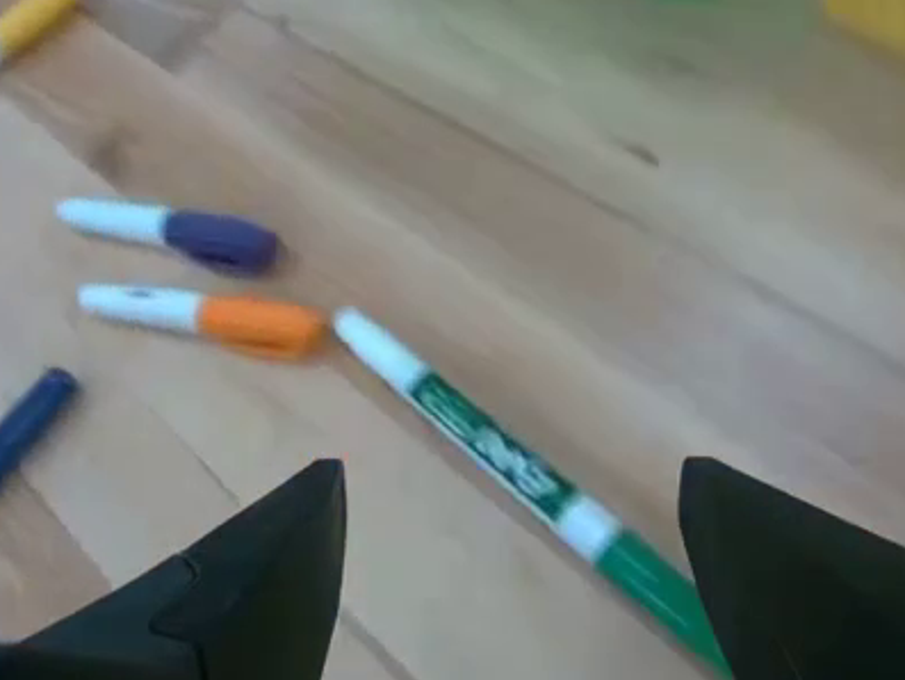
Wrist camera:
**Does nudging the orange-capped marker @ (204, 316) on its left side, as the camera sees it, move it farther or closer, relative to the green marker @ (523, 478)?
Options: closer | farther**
closer

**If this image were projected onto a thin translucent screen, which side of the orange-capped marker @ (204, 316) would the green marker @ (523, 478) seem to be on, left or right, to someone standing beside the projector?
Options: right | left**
right

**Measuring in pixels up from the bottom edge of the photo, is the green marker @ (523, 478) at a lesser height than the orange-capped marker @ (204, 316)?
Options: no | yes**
yes

